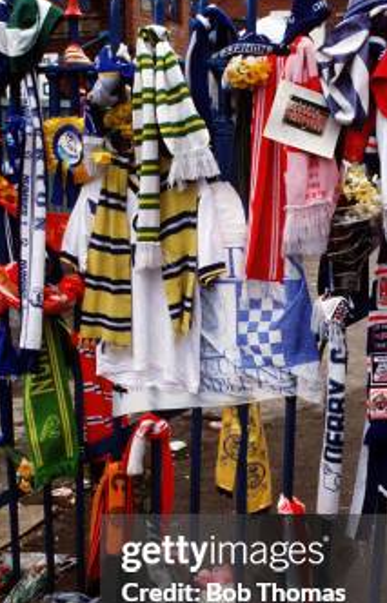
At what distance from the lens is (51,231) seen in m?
3.57

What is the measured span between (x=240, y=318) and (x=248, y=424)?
396 millimetres

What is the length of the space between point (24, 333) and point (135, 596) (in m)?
1.05

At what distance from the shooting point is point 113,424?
372 cm

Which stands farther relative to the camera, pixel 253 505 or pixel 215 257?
pixel 253 505

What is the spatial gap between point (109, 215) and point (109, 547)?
4.09 ft

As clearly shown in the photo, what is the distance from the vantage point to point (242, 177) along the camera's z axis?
129 inches

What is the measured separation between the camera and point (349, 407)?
22.8ft

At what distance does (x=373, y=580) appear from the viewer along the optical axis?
3.36 meters

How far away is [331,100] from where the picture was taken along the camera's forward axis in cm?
301

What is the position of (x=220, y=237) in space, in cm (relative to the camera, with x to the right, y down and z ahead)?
(9, -21, 324)

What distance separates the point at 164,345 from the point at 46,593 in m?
1.16

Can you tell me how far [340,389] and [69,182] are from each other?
1.18 meters

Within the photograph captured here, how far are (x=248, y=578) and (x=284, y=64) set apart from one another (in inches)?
70.3

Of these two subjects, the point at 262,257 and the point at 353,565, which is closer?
the point at 262,257

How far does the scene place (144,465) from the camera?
360 centimetres

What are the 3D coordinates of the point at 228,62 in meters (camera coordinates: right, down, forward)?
(0.11, -0.75, 3.15)

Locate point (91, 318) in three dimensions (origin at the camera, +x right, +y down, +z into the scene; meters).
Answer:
(-0.36, 0.06, 3.47)

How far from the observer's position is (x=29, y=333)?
10.9 feet

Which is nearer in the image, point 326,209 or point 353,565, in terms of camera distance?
point 326,209

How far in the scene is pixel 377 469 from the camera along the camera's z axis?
10.7ft
